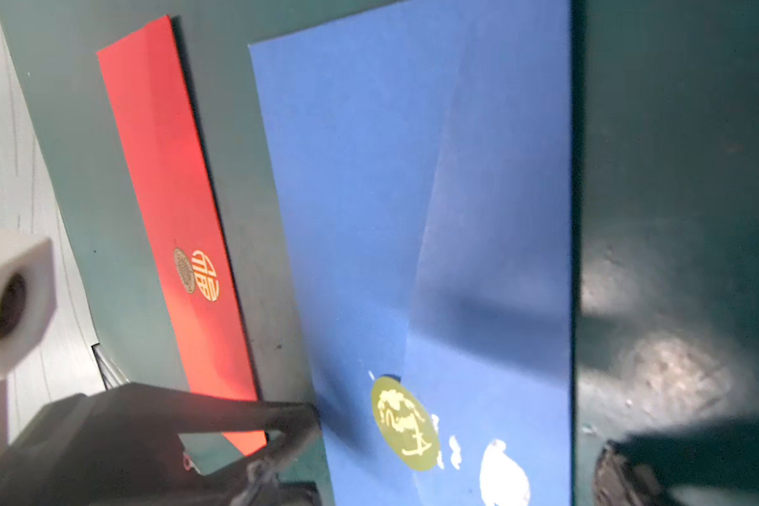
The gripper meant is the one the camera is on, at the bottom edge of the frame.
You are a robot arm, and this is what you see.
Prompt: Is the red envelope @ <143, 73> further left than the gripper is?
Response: Yep

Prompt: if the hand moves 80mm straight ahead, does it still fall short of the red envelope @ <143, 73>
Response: Yep

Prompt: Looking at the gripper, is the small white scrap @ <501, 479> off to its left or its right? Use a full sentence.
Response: The lateral correction needed for the small white scrap @ <501, 479> is to the right.

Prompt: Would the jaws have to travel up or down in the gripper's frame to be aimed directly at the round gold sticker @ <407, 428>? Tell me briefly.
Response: It's down in the gripper's frame.

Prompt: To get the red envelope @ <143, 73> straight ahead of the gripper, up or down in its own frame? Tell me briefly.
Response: You'd move up.

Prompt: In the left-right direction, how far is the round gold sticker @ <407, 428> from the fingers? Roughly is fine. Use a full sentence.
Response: The lateral offset of the round gold sticker @ <407, 428> from the gripper fingertips is 7mm left.

